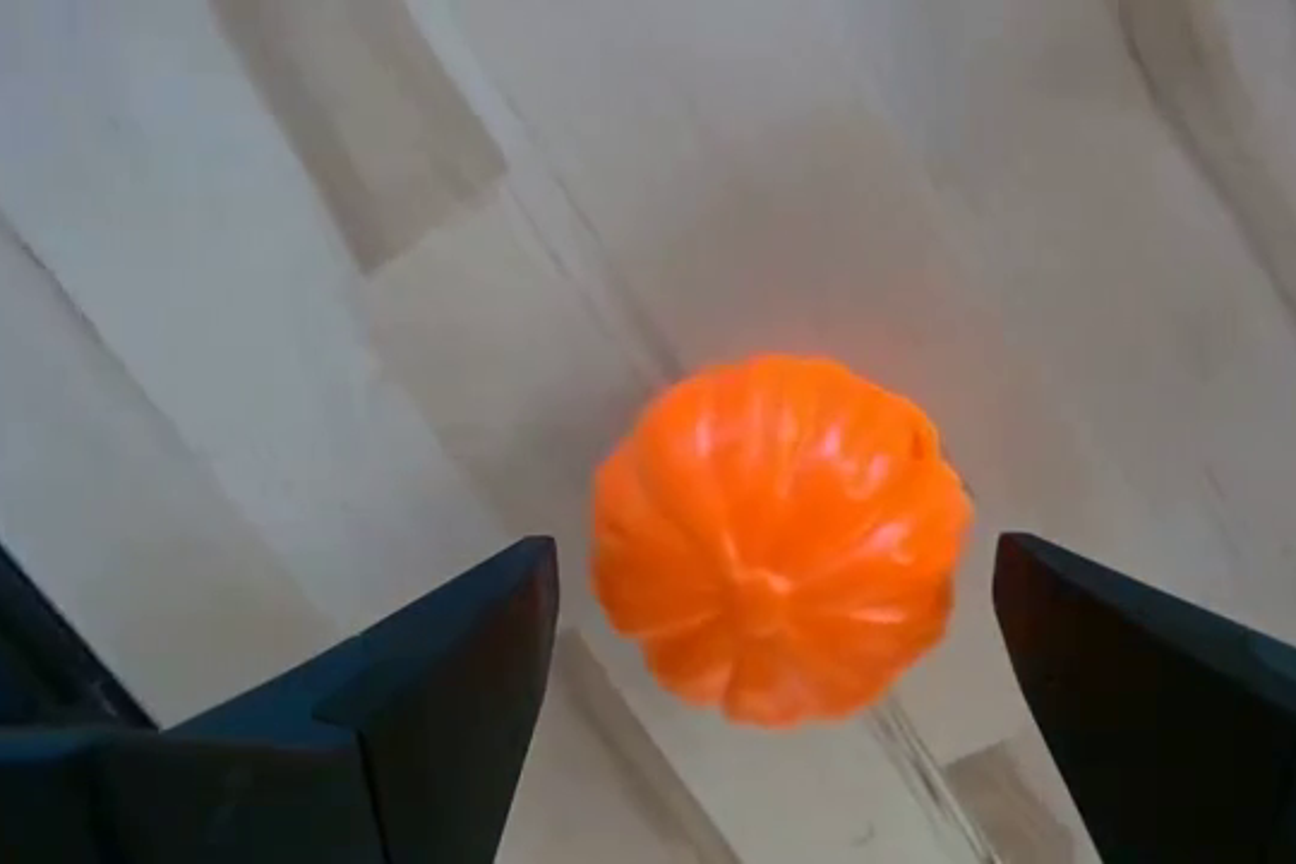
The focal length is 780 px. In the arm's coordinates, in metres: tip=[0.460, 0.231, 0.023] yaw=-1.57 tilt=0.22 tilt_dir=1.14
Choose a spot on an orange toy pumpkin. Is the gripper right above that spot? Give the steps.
Orange toy pumpkin: pixel (783, 541)
Going straight down, the gripper lands at: (784, 566)
Error right in the image ≈ 0.001 m
Error up in the image ≈ 0.010 m
Image right, in the arm's axes = (cos(yaw), sin(yaw)) = (cos(-1.57), sin(-1.57)) = (0.001, -1.000)
Image up, in the arm's axes = (-sin(yaw), cos(yaw)) = (1.000, 0.001)
Move = error right · image right + error up · image up = 0.001 · (0.001, -1.000) + 0.010 · (1.000, 0.001) = (0.010, -0.001) m
New position = tip + move = (0.460, 0.231) + (0.010, -0.001) = (0.470, 0.230) m
Length of the move = √(0.010² + (-0.001)²) = 0.010 m
Lined up (within 0.02 m)? 0.010 < 0.02, so yes
